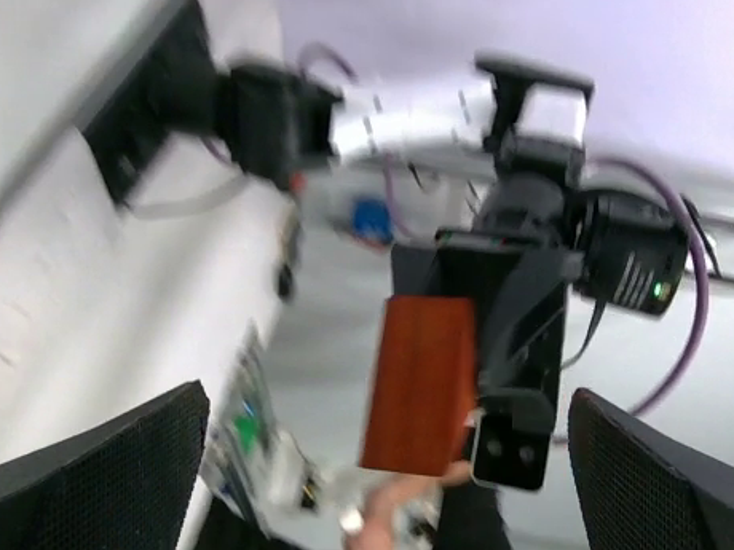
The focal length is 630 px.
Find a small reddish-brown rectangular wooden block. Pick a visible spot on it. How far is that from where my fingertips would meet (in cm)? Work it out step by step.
Where the fingertips would meet: pixel (382, 392), depth ~ 14.9 cm
Small reddish-brown rectangular wooden block: pixel (426, 370), depth ~ 21.0 cm
Forward = object depth - fingertip depth = 21.0 - 14.9 = 6.1 cm
Right of the fingertips ~ 1.2 cm
Down from the fingertips ~ 0.0 cm
Straight-line distance = sqrt(forward**2 + right**2 + down**2) = sqrt(6.1**2 + 1.2**2 + 0.0**2) = 6.2 cm
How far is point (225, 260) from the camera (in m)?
0.716
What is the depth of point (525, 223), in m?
0.341
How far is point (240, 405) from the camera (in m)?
0.860
